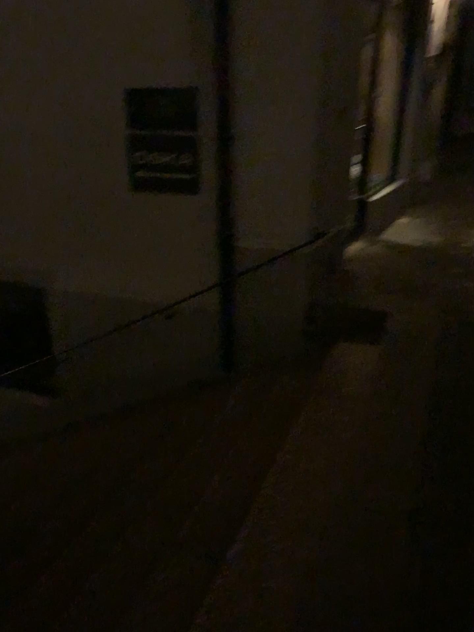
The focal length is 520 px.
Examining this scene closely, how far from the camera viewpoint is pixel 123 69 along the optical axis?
3.63 meters

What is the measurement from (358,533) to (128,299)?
303 centimetres

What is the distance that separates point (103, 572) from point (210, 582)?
0.66 meters

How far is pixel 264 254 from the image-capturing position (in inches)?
149

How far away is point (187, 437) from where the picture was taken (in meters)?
3.38

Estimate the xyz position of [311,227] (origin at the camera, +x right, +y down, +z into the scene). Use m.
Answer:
(0.54, -0.59, 3.75)

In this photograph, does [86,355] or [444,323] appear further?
[86,355]

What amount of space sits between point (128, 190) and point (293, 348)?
5.69 feet

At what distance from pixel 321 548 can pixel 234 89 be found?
2817mm

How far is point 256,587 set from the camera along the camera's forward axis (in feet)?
5.72

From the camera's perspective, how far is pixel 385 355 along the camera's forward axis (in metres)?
2.98

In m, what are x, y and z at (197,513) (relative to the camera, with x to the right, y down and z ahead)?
(-0.17, 0.92, 2.34)

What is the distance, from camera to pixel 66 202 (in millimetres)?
4195

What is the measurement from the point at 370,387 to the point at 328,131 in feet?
6.11

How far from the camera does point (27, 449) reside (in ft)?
15.8

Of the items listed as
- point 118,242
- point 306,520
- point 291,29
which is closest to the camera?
point 306,520

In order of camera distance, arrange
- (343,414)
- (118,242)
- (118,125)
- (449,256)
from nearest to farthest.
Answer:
(343,414) → (118,125) → (118,242) → (449,256)

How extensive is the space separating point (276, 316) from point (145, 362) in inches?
52.5

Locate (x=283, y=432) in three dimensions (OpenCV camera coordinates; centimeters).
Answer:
(26, 66, 280)

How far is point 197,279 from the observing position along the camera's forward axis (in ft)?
13.3

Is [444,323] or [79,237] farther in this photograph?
[79,237]

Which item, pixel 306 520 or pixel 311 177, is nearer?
pixel 306 520

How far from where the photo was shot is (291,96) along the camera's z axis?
3322 mm
